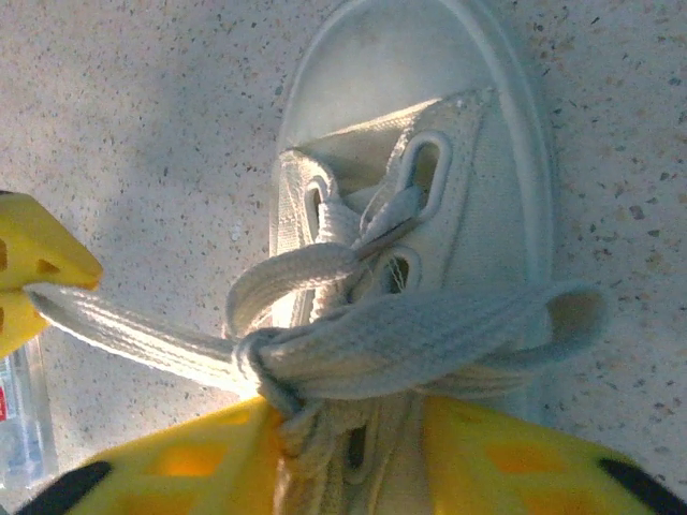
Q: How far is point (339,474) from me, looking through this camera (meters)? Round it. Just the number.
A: 0.09
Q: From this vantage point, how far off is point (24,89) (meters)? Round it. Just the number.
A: 0.32
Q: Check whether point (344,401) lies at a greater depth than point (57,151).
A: no
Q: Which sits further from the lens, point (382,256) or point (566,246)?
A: point (566,246)
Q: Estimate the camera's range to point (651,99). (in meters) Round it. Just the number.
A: 0.13
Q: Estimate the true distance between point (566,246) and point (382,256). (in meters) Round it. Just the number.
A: 0.07
